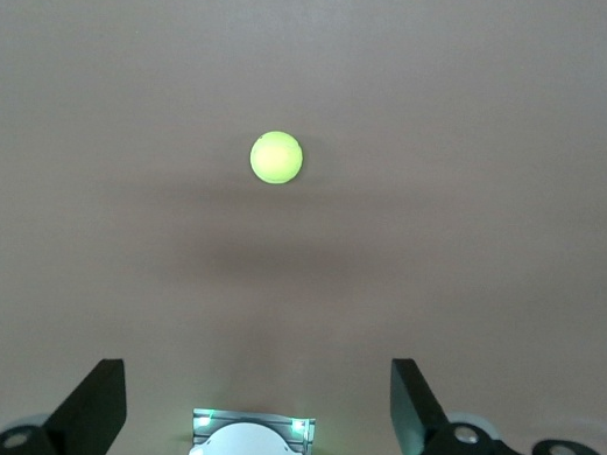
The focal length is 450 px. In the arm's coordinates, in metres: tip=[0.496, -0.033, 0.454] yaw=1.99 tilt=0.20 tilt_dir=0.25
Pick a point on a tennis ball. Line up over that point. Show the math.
Tennis ball: at (275, 152)
Where the gripper would land: (289, 151)
Gap right in the image ≈ -0.018 m
Gap up in the image ≈ -0.001 m
Image right, in the arm's axes = (cos(yaw), sin(yaw)) = (cos(1.99), sin(1.99)) = (-0.407, 0.913)
Image up, in the arm's axes = (-sin(yaw), cos(yaw)) = (-0.913, -0.407)
Move = gap right × image right + gap up × image up = -0.018 × (-0.407, 0.913) + (-0.001) × (-0.913, -0.407) = (0.008, -0.016) m
New position = tip + move = (0.496, -0.033) + (0.008, -0.016) = (0.504, -0.049) m
Distance to move = √(0.008² + (-0.016)²) = 0.018 m
Lined up already (within 0.02 m)? 0.018 < 0.02, so yes
